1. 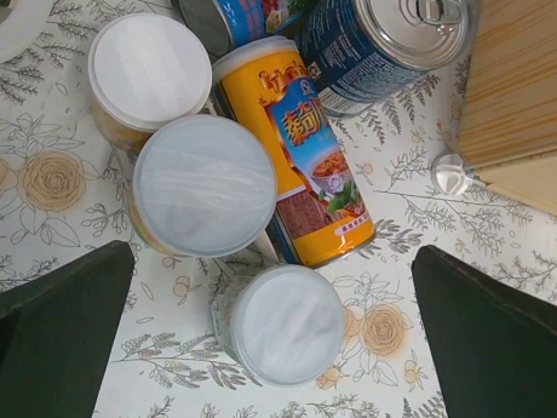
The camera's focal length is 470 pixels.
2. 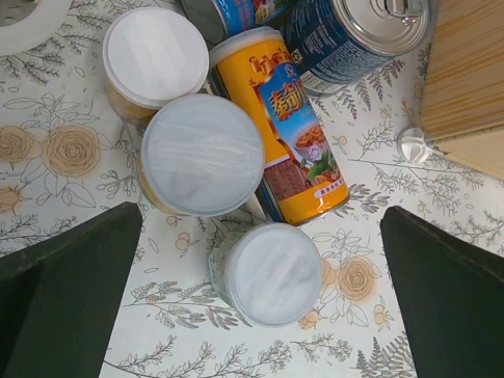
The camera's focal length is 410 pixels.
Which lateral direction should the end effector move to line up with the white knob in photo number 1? right
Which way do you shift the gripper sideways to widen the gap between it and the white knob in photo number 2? left
